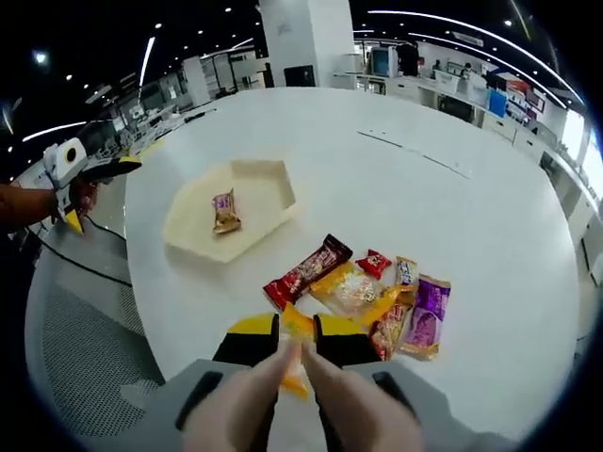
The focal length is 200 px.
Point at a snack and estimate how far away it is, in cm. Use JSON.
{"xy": [285, 289], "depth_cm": 18.9}
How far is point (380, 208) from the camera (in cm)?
26.1
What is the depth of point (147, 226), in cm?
30.8
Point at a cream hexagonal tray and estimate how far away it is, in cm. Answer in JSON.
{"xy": [265, 198], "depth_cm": 29.7}
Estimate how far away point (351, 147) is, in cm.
39.1
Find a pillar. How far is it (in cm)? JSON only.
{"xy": [198, 82], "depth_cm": 429.8}
